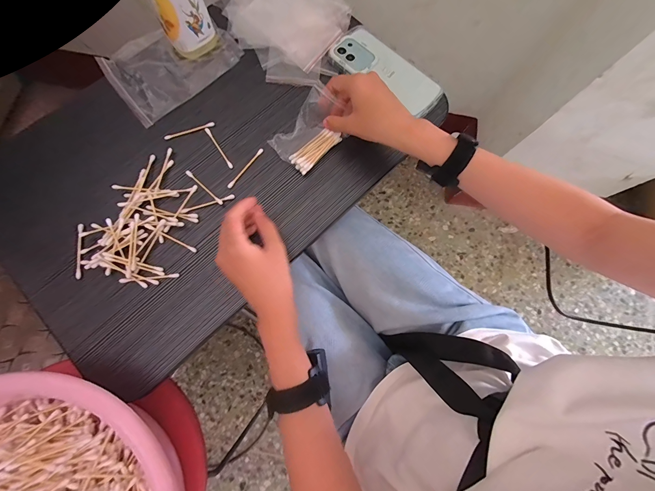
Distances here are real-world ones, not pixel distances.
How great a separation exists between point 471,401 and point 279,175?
343mm

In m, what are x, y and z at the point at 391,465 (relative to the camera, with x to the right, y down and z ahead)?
(0.073, 0.249, 0.322)

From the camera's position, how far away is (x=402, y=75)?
409 mm

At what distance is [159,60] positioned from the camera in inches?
16.22

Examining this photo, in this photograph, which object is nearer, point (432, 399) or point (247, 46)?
point (432, 399)

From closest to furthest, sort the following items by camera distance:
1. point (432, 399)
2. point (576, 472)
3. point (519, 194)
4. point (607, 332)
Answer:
point (576, 472) → point (519, 194) → point (432, 399) → point (607, 332)

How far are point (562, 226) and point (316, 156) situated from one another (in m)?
0.285

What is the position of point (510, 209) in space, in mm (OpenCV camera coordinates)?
(200, -40, 311)

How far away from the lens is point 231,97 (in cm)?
41.3

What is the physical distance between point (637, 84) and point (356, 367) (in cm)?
59.6

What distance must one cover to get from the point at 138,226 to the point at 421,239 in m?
0.739

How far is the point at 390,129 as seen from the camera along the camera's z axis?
325mm

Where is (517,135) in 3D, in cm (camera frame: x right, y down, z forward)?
(39.7, -22.9, 59.8)

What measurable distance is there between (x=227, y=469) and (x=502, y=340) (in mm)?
755

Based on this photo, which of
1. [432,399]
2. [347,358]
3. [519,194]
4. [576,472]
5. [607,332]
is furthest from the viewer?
[607,332]

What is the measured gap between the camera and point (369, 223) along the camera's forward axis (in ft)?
1.374

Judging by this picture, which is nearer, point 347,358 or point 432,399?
point 432,399

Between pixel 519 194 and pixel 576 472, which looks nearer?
pixel 576 472

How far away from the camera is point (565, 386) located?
0.725 ft

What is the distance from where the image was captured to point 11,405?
31.2 cm

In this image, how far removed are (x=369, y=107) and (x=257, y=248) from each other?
0.204m

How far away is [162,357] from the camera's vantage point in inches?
12.88

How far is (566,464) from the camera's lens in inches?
8.91
